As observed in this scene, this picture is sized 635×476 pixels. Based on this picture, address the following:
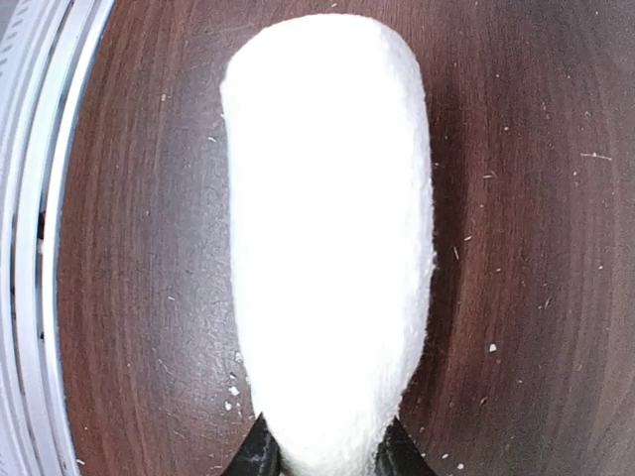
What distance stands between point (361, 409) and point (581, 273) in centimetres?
10.4

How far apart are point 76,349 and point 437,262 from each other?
170 millimetres

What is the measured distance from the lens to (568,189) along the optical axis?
0.11 meters

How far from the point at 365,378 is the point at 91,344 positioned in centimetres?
13.7

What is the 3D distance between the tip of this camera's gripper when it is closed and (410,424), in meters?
0.04

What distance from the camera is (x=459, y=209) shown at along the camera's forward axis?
0.11 metres

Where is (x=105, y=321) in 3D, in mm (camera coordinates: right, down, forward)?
(-98, 39, 128)

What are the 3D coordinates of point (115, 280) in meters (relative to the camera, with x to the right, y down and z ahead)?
(-0.090, 0.019, 0.127)

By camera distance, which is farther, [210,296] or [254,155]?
[210,296]

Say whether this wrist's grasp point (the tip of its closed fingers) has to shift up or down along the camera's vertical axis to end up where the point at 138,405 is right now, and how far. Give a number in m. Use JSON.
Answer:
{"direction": "down", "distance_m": 0.023}

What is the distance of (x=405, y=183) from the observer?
0.224 ft

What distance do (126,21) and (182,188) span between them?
107 millimetres

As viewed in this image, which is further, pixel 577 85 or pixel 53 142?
pixel 53 142

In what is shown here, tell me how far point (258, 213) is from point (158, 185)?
0.08m

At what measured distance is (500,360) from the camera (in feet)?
0.36

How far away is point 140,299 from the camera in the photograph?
4.93 inches

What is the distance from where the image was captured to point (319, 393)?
0.06m

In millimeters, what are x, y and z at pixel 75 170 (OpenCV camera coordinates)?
(-120, -32, 132)

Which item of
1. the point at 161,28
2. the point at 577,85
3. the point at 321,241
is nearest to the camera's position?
the point at 321,241

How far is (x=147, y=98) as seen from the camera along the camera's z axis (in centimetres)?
12.7

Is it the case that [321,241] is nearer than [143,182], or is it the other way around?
[321,241]

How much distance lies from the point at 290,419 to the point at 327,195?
4.8 cm

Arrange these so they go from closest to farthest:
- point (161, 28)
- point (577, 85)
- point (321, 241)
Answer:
point (321, 241) < point (577, 85) < point (161, 28)

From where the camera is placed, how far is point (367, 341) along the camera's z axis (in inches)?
2.57

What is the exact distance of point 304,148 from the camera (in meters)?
0.07

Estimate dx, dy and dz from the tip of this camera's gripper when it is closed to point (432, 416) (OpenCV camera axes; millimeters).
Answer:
(40, 14, 19)

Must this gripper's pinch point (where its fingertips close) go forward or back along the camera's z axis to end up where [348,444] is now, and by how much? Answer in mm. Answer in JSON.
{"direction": "back", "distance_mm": 28}
